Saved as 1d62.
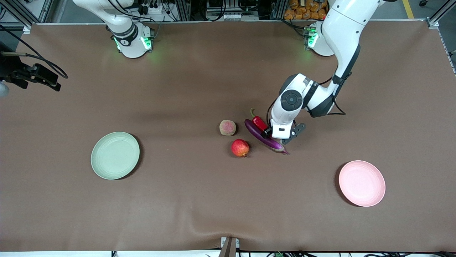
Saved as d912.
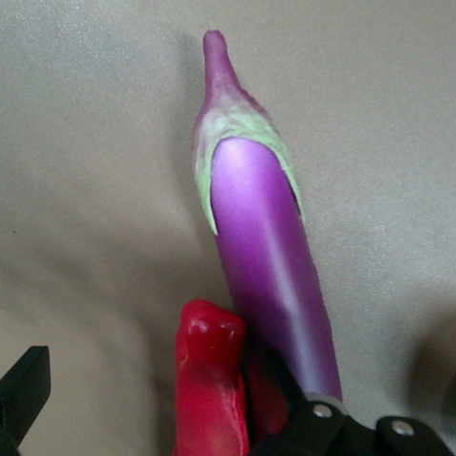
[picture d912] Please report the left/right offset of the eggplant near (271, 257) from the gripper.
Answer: Right: 4.2 centimetres.
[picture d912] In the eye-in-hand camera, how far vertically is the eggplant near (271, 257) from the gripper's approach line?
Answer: Up: 5.6 centimetres.
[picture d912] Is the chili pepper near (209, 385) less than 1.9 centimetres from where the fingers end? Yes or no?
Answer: No.
